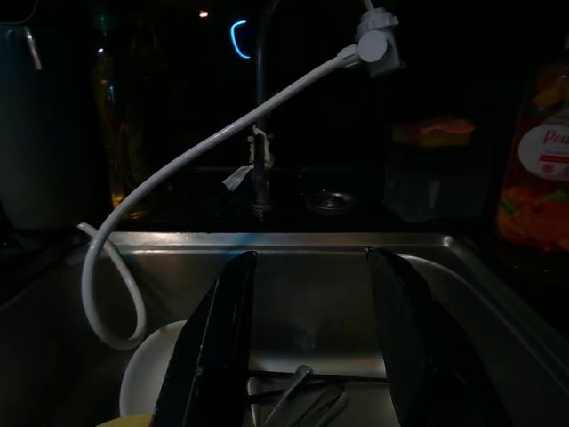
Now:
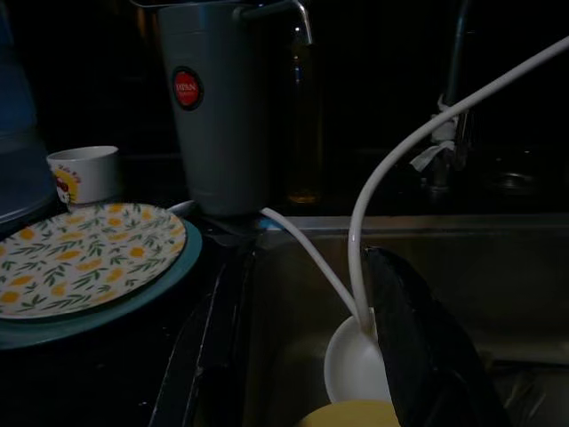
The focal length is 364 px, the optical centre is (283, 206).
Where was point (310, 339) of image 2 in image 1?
[130, 353]
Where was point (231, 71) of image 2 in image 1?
[19, 90]
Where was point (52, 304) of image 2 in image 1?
out of view
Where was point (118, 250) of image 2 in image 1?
out of view
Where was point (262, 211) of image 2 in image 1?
[79, 225]
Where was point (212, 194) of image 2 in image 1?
[19, 208]
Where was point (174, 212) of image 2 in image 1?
out of view
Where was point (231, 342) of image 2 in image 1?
on the gripper
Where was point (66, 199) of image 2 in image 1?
out of view
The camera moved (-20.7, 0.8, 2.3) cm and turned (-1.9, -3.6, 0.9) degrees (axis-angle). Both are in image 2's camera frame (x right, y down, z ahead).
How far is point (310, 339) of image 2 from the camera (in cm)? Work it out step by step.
Match in image 1: (130, 353)
Lens distortion: small
Corrected for the turn = (130, 353) rotated by (1.9, 3.6, -0.9) degrees = (160, 338)
Shift in x = 160 - 310 = -150 px
Pixels from centre = 160 - 283 = -123 px
Depth = (focal length * move right - pixels from centre * move ahead) / shift = (364 * (-20.7) - (-123) * 2.3) / (-150) = (-7534.8 - (-282.9)) / (-150) = -7251.9 / (-150) = 48.3 cm
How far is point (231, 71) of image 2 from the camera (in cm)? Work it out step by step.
Match in image 1: (19, 90)
Lens distortion: small
Corrected for the turn = (19, 90) rotated by (1.9, 3.6, -0.9) degrees = (48, 86)
Shift in x = 48 - 231 = -183 px
Pixels from centre = 48 - 283 = -235 px
Depth = (focal length * move right - pixels from centre * move ahead) / shift = (364 * (-20.7) - (-235) * 2.3) / (-183) = (-7534.8 - (-540.5)) / (-183) = -6994.3 / (-183) = 38.2 cm
